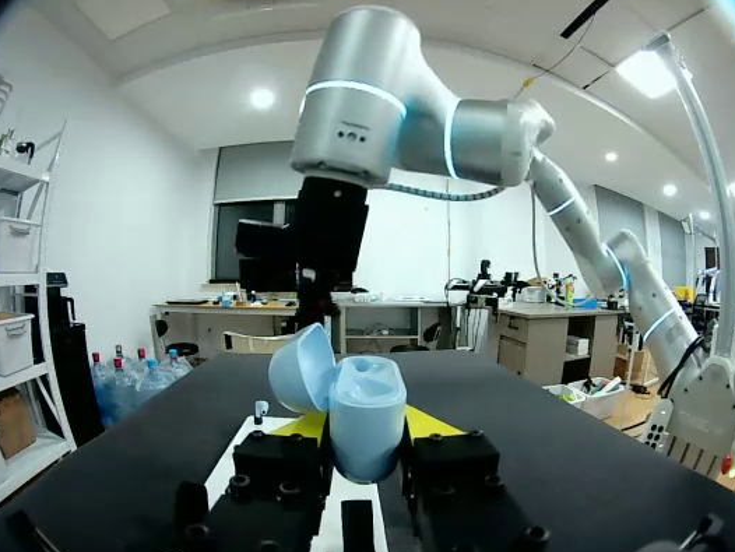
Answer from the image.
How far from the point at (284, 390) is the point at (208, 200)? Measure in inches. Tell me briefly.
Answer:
The distance from the point at (208, 200) to the point at (284, 390) is 131.2 inches.
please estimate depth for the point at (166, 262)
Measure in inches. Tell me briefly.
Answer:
Seen from the camera, the point at (166, 262) lies at a depth of 92.0 inches.
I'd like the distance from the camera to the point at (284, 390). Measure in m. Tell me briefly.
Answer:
The distance from the camera to the point at (284, 390) is 0.104 meters.
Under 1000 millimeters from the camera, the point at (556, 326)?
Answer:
No
